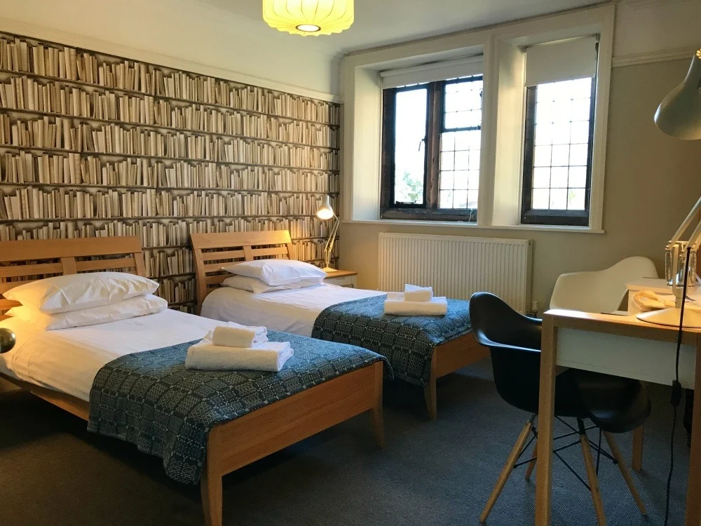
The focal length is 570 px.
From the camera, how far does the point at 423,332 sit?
3273 millimetres

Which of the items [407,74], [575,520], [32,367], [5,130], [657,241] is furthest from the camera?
[407,74]

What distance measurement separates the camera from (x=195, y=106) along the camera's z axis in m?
4.41

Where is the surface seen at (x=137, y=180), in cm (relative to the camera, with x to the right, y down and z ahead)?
(-154, -60, 409)

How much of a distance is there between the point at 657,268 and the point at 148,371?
3.53 metres

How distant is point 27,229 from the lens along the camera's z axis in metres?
3.57

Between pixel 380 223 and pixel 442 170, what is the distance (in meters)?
0.79

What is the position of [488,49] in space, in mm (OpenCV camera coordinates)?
(1149, -1772, 4691)

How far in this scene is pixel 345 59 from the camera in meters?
5.62

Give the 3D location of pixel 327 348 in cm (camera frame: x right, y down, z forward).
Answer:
(-11, 43, 282)

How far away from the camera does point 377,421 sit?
285 centimetres

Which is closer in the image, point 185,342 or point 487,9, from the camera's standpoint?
point 185,342

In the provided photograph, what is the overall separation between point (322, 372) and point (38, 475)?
4.46ft

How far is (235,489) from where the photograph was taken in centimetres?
244

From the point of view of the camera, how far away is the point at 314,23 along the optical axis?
2721mm

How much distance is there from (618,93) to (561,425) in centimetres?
251

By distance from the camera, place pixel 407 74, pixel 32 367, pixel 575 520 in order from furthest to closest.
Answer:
pixel 407 74 → pixel 32 367 → pixel 575 520

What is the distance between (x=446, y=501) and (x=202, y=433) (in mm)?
1062

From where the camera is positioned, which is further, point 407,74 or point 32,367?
point 407,74

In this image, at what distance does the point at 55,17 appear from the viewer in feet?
11.7

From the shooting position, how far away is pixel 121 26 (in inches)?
154

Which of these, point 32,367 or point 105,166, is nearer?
point 32,367

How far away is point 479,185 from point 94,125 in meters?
3.02
